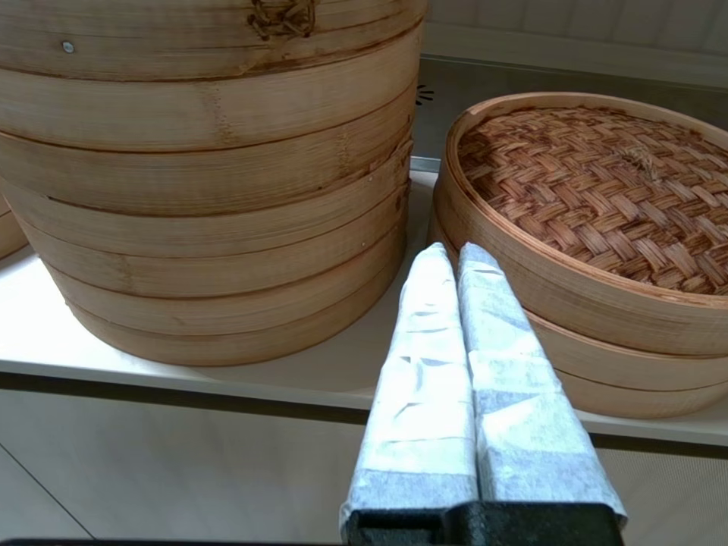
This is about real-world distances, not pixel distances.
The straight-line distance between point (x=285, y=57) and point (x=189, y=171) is 7 cm.
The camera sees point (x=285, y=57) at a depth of 22 cm.
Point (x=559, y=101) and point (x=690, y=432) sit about 29 cm from each other.
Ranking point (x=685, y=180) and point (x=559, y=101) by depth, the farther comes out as point (x=559, y=101).
